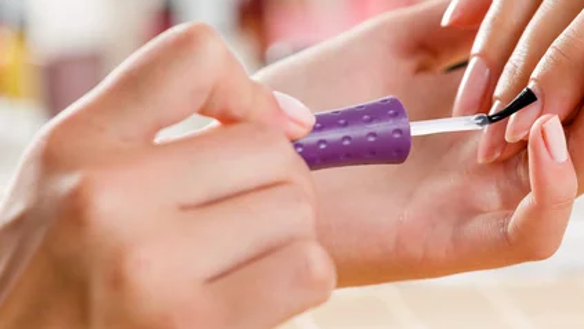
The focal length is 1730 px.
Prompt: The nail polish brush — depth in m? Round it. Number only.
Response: 0.41

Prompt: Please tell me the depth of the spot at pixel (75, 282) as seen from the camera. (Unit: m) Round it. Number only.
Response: 0.35

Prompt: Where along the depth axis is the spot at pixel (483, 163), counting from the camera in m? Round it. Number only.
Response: 0.48

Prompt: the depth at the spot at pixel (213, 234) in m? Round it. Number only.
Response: 0.36

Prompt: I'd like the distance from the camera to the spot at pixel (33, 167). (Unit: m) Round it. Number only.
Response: 0.37

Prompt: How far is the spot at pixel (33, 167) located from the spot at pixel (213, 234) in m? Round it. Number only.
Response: 0.04

